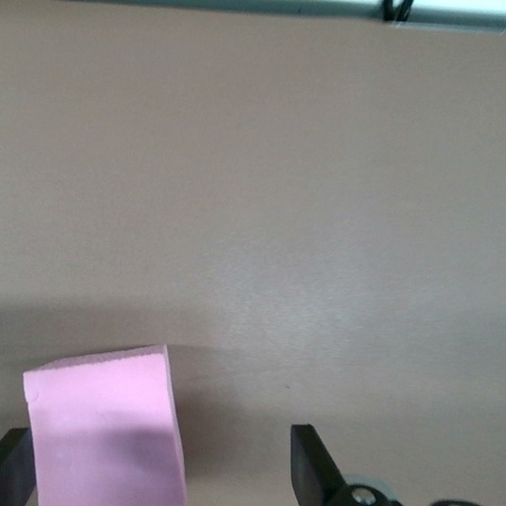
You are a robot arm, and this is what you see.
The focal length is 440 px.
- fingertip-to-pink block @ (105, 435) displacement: 24 mm left; 8 mm down; 12 mm forward.
